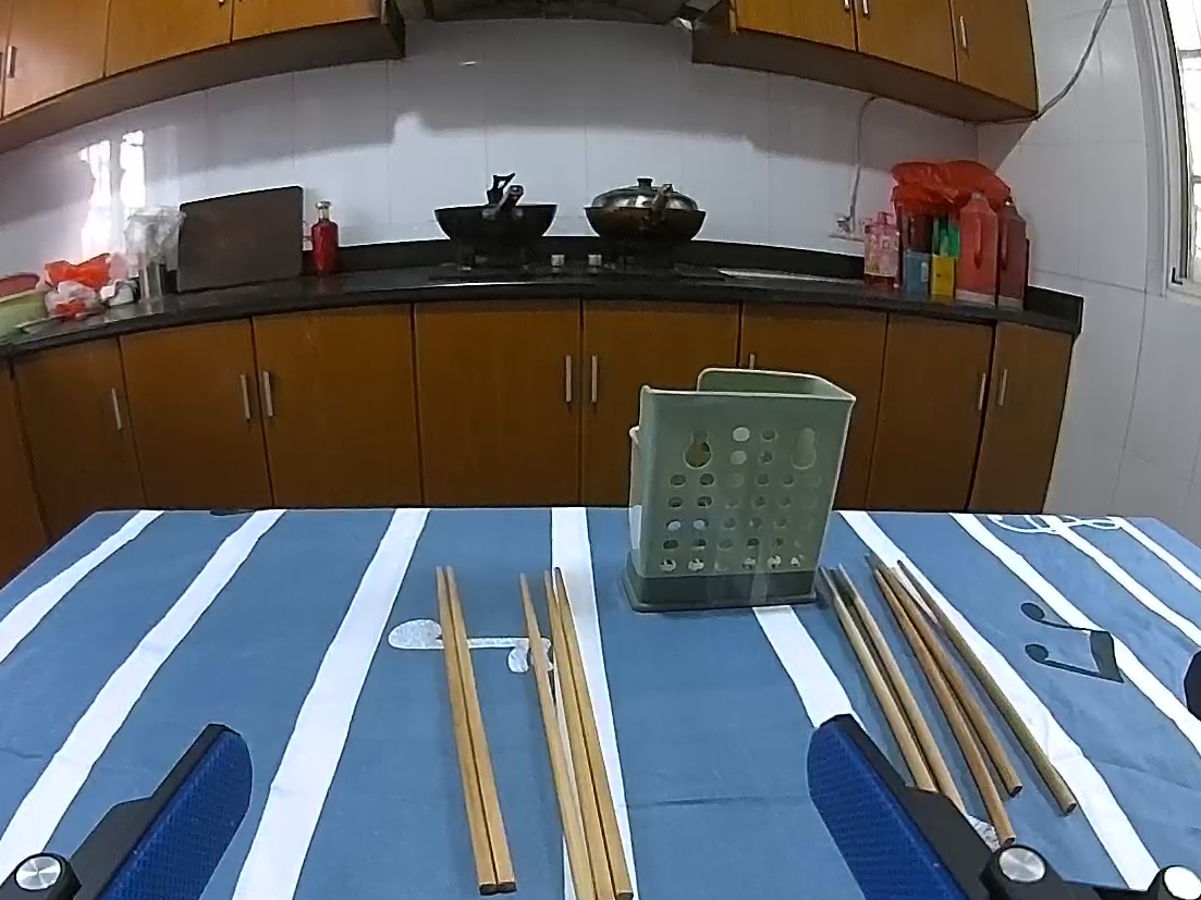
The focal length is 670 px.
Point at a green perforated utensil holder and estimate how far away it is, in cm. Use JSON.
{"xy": [735, 492], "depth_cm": 39.5}
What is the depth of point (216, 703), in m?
0.333
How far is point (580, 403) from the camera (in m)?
1.549
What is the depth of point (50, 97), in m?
1.259
